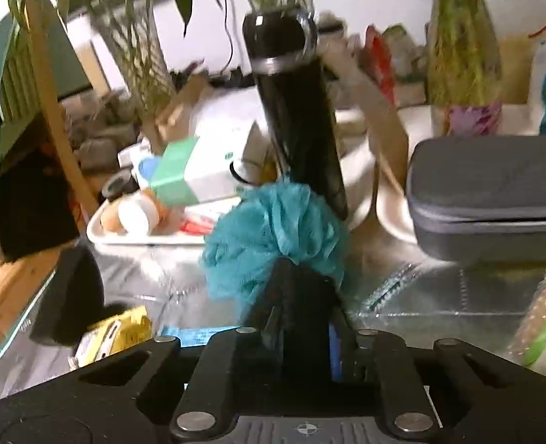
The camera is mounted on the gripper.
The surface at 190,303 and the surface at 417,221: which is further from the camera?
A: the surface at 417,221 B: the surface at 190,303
B
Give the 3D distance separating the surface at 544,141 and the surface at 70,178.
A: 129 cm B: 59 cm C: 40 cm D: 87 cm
D
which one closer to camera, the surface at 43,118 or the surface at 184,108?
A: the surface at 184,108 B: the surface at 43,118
A
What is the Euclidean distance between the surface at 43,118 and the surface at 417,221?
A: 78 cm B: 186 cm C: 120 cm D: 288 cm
A
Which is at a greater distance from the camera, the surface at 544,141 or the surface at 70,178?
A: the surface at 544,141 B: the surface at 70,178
B
